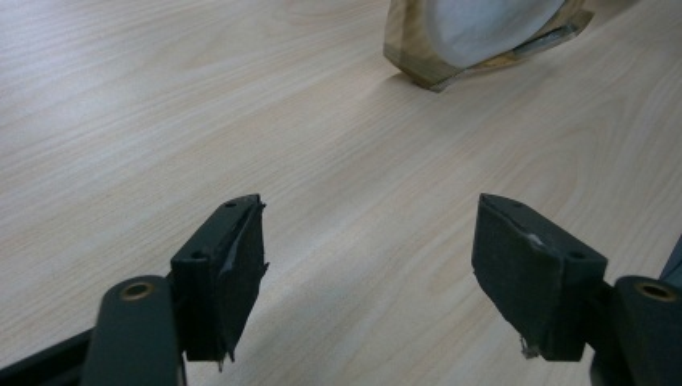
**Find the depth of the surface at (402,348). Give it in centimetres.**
13.0 cm

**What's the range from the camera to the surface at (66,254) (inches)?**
5.2 in

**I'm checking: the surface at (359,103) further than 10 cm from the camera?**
Yes

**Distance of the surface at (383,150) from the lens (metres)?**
0.183 m

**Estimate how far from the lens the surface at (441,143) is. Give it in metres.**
0.190 m

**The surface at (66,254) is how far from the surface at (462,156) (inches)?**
7.2 in

